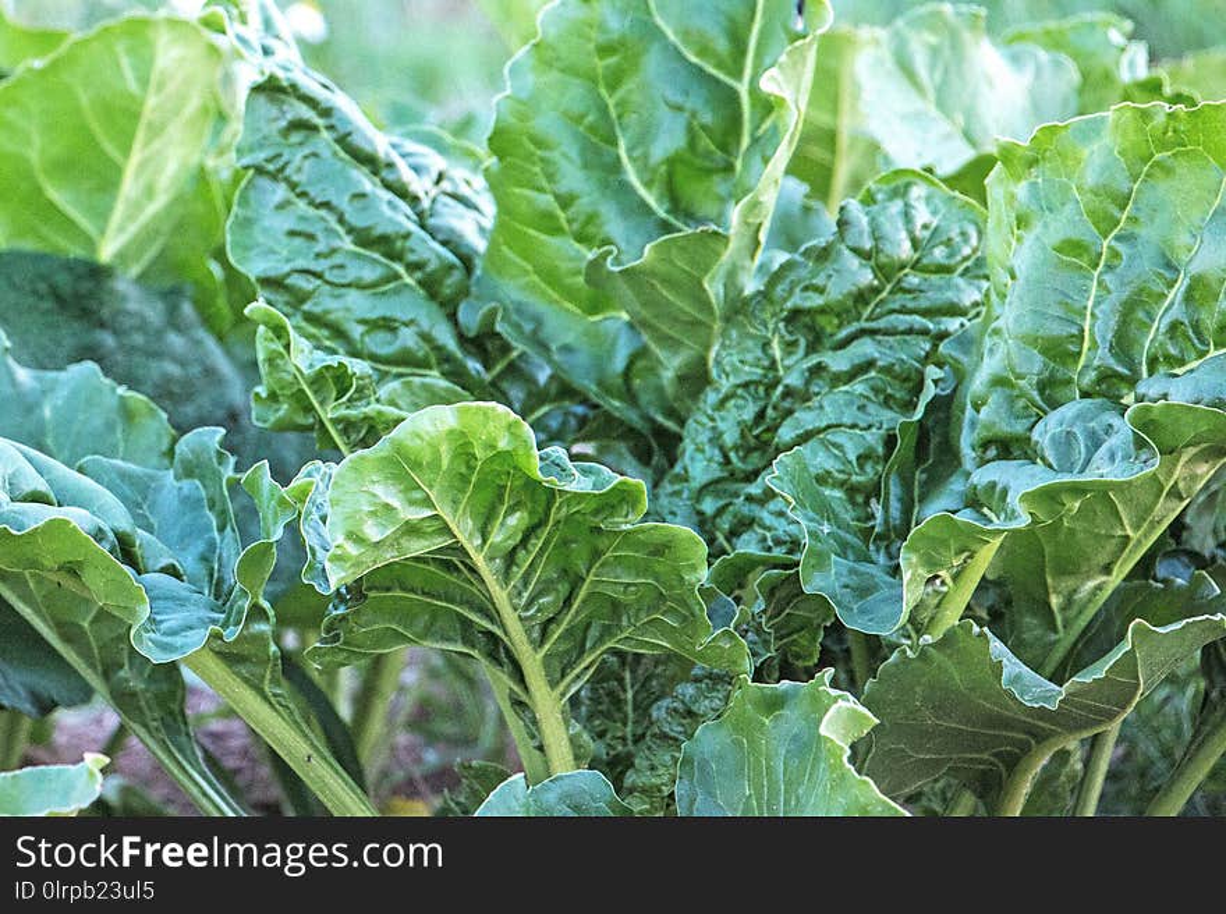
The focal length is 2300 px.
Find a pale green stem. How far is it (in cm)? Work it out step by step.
Position in the image: (283, 737)
Opposite edges: (192, 654), (376, 814)
Size in the image = sqrt((376 - 192)**2 + (814 - 654)**2) = 244 px
Physical size ~ 10.0 cm
Distance from the camera = focal length * physical size / size in the image = 2300 * 10.0 / 244 = 94.3 cm
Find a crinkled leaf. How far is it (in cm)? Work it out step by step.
Position in the image: (780, 757)
Opposite edges: (680, 765), (867, 732)
Size in the image = sqrt((867 - 680)**2 + (765 - 732)**2) = 190 px
Physical size ~ 7.0 cm
Distance from the camera = focal length * physical size / size in the image = 2300 * 7.0 / 190 = 84.7 cm
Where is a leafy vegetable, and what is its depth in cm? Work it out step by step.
Position in the image: (507, 563)
Opposite edges: (328, 500), (741, 647)
Size in the image = sqrt((741 - 328)**2 + (647 - 500)**2) = 438 px
Physical size ~ 16.6 cm
Distance from the camera = focal length * physical size / size in the image = 2300 * 16.6 / 438 = 87.2 cm
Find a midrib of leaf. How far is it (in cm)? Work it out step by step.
Position in the image: (517, 644)
Opposite edges: (394, 452), (576, 767)
Size in the image = sqrt((576 - 394)**2 + (767 - 452)**2) = 364 px
Physical size ~ 14.5 cm
Distance from the camera = focal length * physical size / size in the image = 2300 * 14.5 / 364 = 91.6 cm
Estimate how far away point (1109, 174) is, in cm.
86.4
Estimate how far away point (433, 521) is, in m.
0.831
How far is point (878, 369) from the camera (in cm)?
95.8
